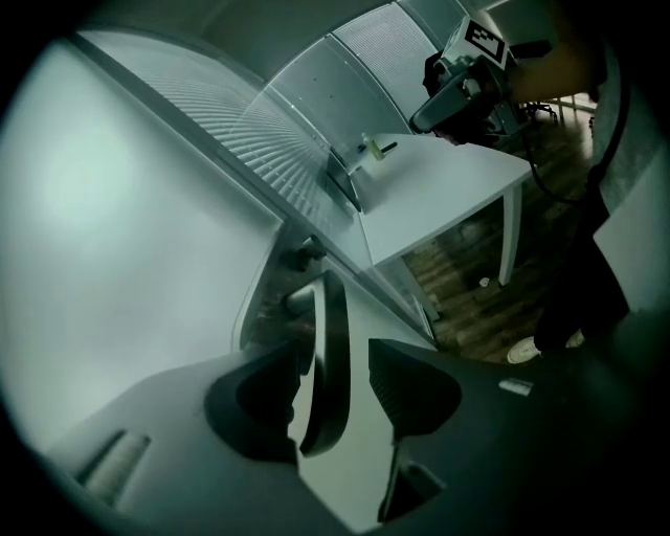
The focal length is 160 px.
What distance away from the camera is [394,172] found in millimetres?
720

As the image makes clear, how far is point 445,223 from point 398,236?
14.3 centimetres

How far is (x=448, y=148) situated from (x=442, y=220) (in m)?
0.468

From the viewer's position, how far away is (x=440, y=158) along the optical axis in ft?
1.709

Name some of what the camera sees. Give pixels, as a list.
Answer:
- dark door handle (333, 336)

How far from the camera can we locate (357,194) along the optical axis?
2.823ft

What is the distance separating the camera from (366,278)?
38.5cm

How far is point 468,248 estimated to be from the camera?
94.2 centimetres

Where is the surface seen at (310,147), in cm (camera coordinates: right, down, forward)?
(-15.5, -73.0, 84.6)

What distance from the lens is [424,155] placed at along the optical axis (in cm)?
61.6

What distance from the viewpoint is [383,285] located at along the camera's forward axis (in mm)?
487

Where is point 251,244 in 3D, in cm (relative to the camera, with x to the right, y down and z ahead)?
(-10.8, -2.5, 18.9)

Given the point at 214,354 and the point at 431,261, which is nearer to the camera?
the point at 214,354

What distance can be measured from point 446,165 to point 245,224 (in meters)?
0.694

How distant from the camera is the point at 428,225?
40.5 cm

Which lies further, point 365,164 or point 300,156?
point 365,164

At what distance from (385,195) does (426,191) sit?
7.86 inches

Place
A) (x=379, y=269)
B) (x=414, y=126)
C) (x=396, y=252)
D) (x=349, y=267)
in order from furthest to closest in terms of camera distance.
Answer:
(x=379, y=269)
(x=396, y=252)
(x=349, y=267)
(x=414, y=126)
